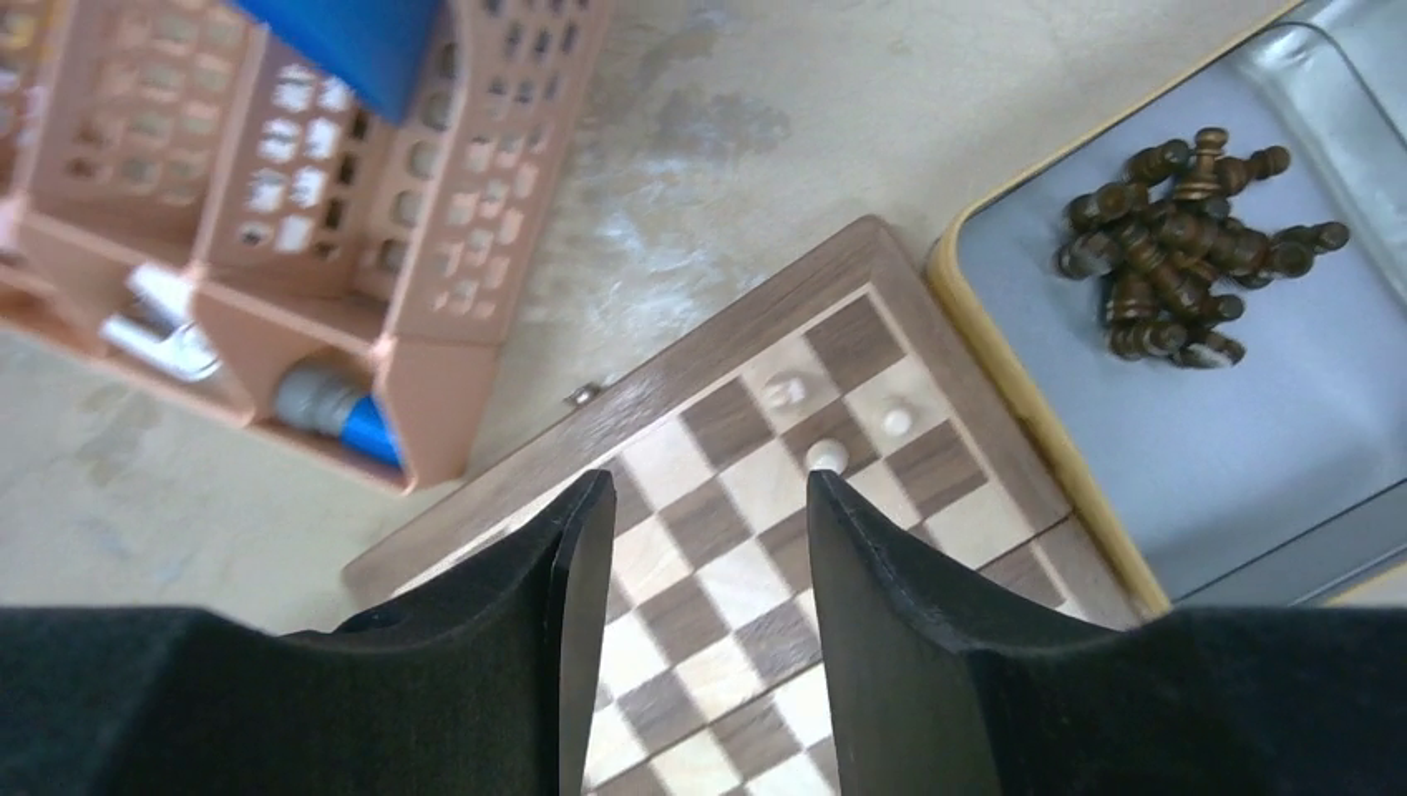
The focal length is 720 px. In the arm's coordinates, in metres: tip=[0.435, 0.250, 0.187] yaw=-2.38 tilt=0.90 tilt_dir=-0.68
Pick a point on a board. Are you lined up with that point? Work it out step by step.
Board: pixel (710, 725)
Where the gripper would land if lowered vertically: (770, 444)
Gap right in the image ≈ -0.025 m
Gap up in the image ≈ -0.120 m
Image right, in the arm's axes = (cos(yaw), sin(yaw)) = (cos(-2.38), sin(-2.38)) = (-0.724, -0.690)
Image up, in the arm's axes = (-sin(yaw), cos(yaw)) = (0.690, -0.724)
Move = gap right × image right + gap up × image up = -0.025 × (-0.724, -0.690) + (-0.120) × (0.690, -0.724) = (-0.065, 0.104) m
Goal = tip + move = (0.435, 0.250) + (-0.065, 0.104) = (0.370, 0.354) m
Distance to move = √((-0.065)² + 0.104²) = 0.123 m
Lined up (within 0.02 m)? 0.123 ≥ 0.02, so no
